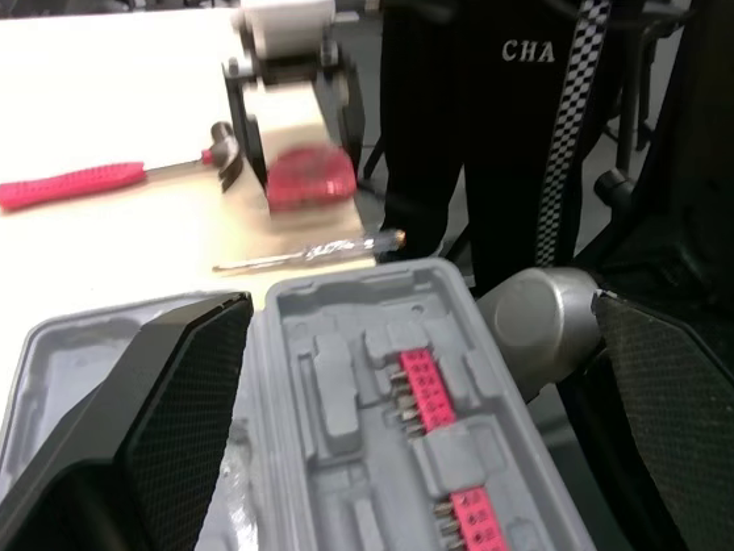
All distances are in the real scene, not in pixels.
As the crow flies, the spot at pixel 320,456 to the spot at pixel 563,243 is 68.7cm.
The range from the camera to the spot at pixel 563,243 is 82.7cm.
The Euclidean distance from the spot at pixel 95,289 to the spot at pixel 213,414 measures 28.8cm.
Of the two, the spot at pixel 213,414 and the spot at pixel 320,456, the farther is the spot at pixel 320,456.
